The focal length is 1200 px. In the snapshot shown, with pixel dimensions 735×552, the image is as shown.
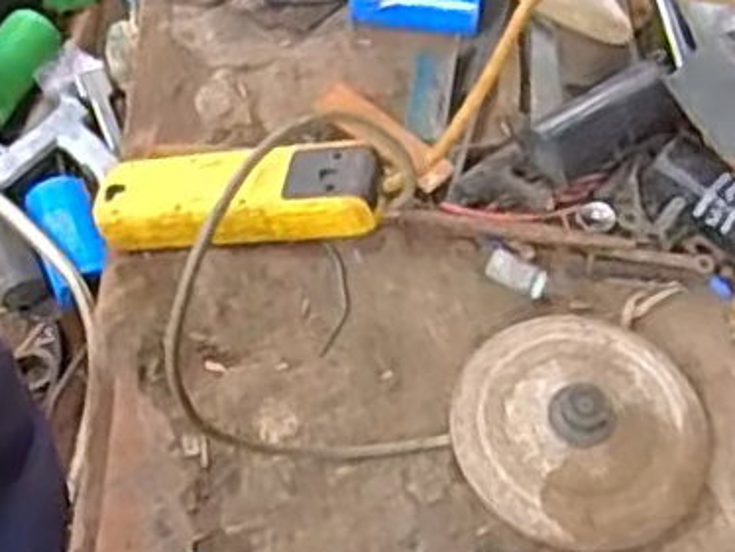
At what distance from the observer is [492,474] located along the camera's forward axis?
0.68m

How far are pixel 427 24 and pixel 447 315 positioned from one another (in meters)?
0.25

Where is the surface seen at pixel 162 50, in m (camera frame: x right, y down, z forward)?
(-0.160, -0.176, 0.922)

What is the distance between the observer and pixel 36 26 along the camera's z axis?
107.4 centimetres

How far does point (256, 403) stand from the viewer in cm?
72.3

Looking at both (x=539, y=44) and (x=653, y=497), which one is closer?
(x=653, y=497)

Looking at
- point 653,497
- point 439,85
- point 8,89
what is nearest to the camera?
point 653,497

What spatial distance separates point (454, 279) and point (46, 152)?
16.23 inches

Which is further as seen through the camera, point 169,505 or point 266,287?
point 266,287

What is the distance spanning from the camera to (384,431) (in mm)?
716

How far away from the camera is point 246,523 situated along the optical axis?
0.69m

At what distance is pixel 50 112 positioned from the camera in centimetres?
103.8

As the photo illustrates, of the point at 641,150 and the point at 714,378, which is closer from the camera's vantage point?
the point at 714,378

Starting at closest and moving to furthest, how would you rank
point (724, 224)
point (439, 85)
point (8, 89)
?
point (724, 224) → point (439, 85) → point (8, 89)

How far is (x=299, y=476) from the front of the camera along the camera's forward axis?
69.5 cm

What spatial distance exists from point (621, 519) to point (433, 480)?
4.24 inches

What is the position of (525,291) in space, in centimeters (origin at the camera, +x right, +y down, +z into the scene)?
(10.1, 1.0, 76.8)

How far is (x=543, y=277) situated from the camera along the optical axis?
30.24 inches

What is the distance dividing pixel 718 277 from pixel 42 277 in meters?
0.51

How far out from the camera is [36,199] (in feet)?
3.10

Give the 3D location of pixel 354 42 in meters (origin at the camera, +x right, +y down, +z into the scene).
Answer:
(-0.010, -0.179, 0.905)

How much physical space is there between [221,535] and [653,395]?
26.4 cm

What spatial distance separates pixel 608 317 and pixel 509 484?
0.15 meters
